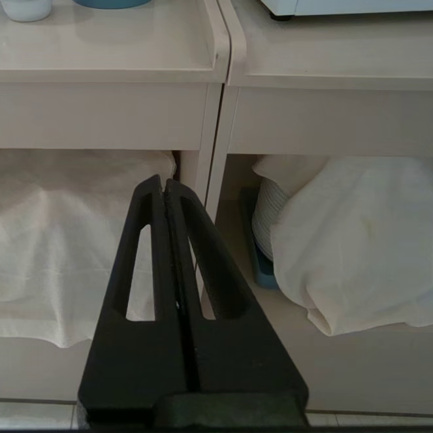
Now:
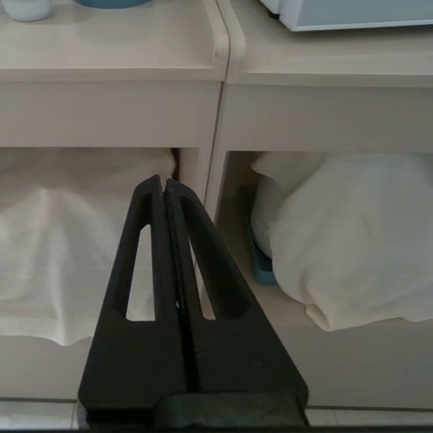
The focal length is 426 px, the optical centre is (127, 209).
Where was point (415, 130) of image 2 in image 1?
[419, 134]
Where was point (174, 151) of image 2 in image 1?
[174, 154]
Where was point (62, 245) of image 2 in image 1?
[61, 247]
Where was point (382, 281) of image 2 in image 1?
[384, 285]
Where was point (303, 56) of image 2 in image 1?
[305, 58]
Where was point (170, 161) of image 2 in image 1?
[170, 163]
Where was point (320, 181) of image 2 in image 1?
[322, 185]
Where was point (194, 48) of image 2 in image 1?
[194, 50]
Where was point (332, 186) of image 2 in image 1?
[334, 189]
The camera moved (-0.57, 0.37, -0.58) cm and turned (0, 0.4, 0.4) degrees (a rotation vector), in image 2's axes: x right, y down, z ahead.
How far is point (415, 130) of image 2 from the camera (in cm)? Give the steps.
Same point in image 1: (419, 134)
Lens distortion: small
With the camera's turn undone = (419, 134) rotated by (0, -0.4, -0.4) degrees = (414, 132)
Parallax in y = 132 - 130 = 2 px, too small to triangulate
Depth ~ 48.2 cm
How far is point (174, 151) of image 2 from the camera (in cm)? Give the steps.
Same point in image 1: (174, 154)
Lens distortion: small
With the camera's turn undone = (174, 154) rotated by (0, -0.4, -0.4) degrees = (171, 154)
Parallax in x = 171 - 174 = -3 px, too small to triangulate
Depth ~ 79.6 cm
